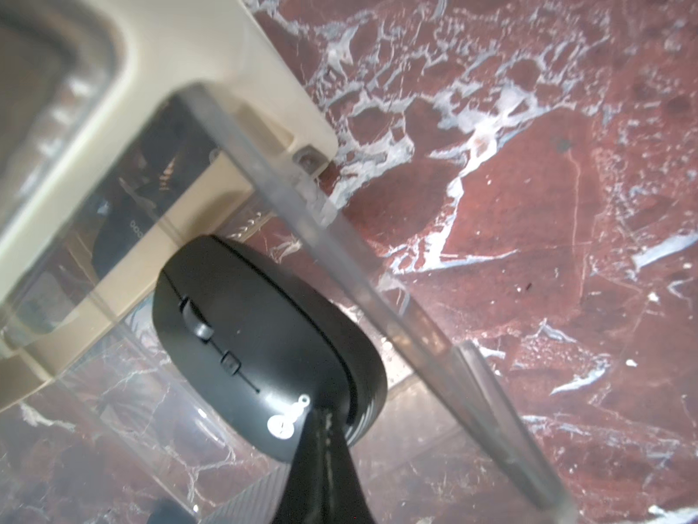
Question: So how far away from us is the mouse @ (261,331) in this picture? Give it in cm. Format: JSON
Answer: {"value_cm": 9.9}

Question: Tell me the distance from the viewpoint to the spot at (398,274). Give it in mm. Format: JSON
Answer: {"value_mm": 206}

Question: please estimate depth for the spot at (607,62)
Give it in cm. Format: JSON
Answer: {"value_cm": 17.2}

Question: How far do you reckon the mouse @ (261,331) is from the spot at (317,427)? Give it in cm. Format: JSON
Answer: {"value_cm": 3.4}

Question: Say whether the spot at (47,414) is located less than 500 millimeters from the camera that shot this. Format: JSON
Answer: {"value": true}

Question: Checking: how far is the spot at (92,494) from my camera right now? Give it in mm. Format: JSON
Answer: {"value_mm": 283}

